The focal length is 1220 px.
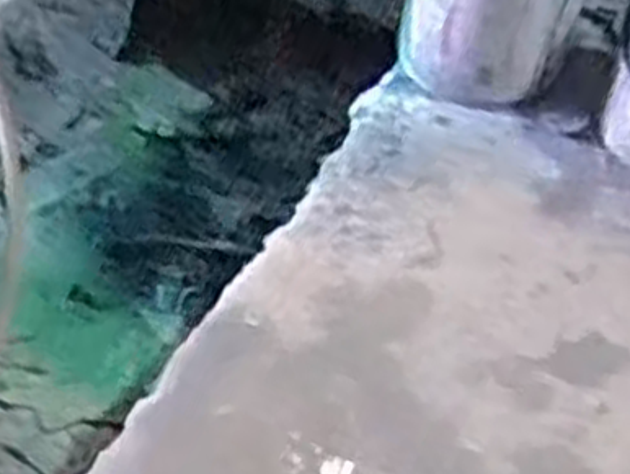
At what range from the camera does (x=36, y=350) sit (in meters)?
1.249

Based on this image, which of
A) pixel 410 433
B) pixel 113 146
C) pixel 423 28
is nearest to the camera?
pixel 410 433

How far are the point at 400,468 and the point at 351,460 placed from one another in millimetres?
38

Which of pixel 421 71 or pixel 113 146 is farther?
pixel 113 146

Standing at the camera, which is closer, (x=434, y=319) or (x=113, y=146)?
(x=434, y=319)

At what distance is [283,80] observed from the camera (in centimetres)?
157.7

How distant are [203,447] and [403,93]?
468 millimetres

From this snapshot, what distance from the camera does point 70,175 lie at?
141.8cm

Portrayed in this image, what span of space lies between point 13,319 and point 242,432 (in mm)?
413

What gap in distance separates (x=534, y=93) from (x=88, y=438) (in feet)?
1.839

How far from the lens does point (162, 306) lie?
4.276 feet

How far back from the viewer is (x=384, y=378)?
3.231 ft

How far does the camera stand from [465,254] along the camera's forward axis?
107.9cm

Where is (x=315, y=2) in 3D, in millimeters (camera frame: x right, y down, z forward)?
(1, -277, 1473)

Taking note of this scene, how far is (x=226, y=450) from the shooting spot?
92.9cm

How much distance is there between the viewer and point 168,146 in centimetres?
153.4

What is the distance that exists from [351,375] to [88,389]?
372 millimetres

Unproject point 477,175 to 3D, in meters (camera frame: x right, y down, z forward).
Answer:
(0.153, -0.057, 1.153)

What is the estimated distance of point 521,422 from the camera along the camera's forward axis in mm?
980

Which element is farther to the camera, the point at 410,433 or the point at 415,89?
the point at 415,89

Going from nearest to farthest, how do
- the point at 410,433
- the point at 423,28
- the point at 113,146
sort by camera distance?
the point at 410,433 → the point at 423,28 → the point at 113,146

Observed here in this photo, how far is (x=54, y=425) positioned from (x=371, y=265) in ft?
1.246

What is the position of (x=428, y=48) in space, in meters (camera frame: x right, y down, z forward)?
(0.111, -0.184, 1.215)
